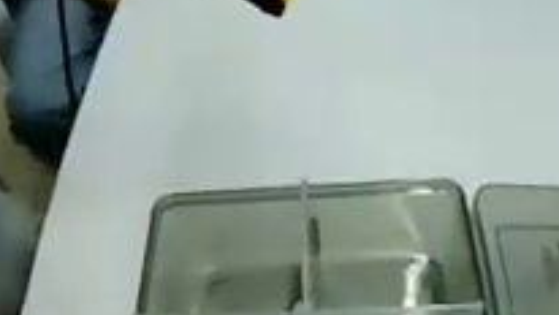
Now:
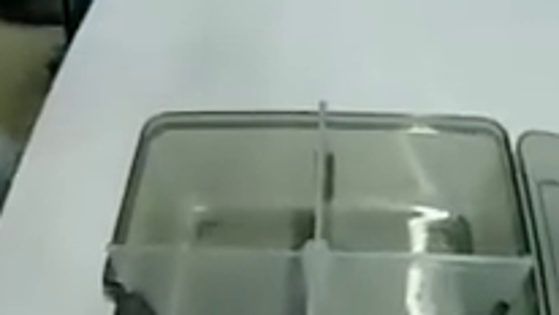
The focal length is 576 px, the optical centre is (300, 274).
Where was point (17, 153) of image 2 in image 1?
[37, 224]
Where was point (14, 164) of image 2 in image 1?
[36, 234]
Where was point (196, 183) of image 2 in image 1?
[203, 247]
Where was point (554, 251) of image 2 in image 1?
[510, 287]
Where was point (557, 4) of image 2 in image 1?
[520, 42]
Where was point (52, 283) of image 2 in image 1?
out of view
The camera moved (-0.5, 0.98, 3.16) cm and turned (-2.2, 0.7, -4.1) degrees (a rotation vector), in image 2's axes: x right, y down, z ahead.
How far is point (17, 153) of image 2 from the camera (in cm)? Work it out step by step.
Same point in image 1: (37, 224)
Lens distortion: too large to triangulate
Depth ≈ 24.5 cm
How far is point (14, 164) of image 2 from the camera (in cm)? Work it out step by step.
Same point in image 1: (36, 234)
Lens distortion: too large to triangulate
Depth ≈ 24.2 cm
